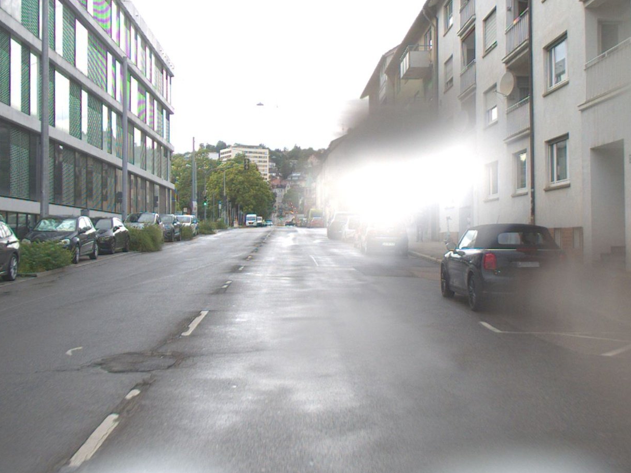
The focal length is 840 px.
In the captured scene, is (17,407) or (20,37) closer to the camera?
(17,407)

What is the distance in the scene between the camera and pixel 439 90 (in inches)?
1702

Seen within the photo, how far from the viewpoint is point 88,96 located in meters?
49.0

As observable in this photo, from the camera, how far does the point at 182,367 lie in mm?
8463

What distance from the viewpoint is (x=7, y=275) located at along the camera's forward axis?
1994cm

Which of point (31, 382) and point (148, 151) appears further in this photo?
point (148, 151)

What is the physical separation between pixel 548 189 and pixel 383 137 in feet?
127

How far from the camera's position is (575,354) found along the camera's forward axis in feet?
31.6

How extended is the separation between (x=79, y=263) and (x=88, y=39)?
2616cm

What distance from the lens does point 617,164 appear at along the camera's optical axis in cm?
2100

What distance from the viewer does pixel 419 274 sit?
861 inches

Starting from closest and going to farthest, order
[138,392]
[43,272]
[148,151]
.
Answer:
1. [138,392]
2. [43,272]
3. [148,151]

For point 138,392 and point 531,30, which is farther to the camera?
point 531,30

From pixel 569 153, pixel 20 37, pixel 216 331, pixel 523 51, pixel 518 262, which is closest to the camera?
pixel 216 331

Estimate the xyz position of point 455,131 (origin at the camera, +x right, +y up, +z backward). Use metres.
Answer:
(6.55, 4.69, -39.27)

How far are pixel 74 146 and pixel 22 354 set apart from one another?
122 feet

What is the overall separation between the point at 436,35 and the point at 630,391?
126ft

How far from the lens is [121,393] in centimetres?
713

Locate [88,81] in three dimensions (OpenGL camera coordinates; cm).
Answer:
(-1294, 839, -4749)

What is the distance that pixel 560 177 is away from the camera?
24847 millimetres

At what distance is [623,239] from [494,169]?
1229 centimetres

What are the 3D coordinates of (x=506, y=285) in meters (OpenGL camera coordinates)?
(3.16, -0.77, -13.95)

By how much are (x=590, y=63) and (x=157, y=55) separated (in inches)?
2220
